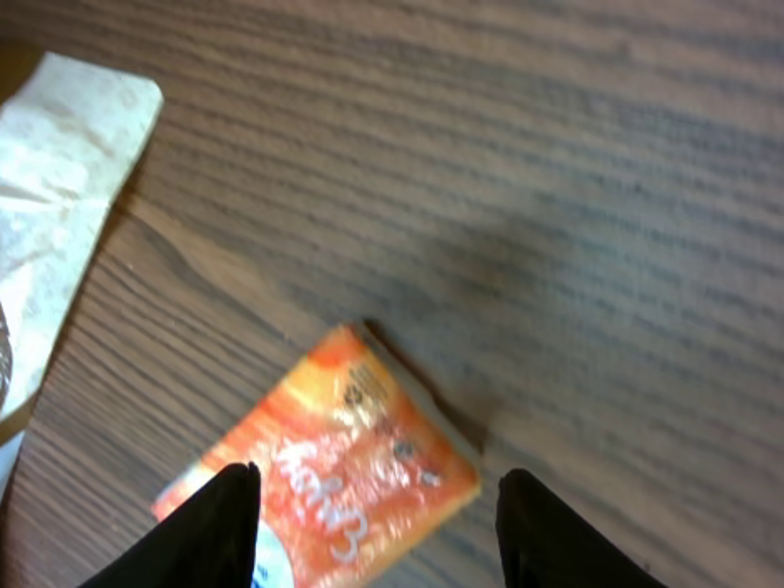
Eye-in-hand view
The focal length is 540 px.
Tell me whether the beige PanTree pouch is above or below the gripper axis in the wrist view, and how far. up: 51 mm
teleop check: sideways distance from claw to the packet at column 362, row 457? left: 5 mm
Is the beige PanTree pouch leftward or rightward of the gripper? left
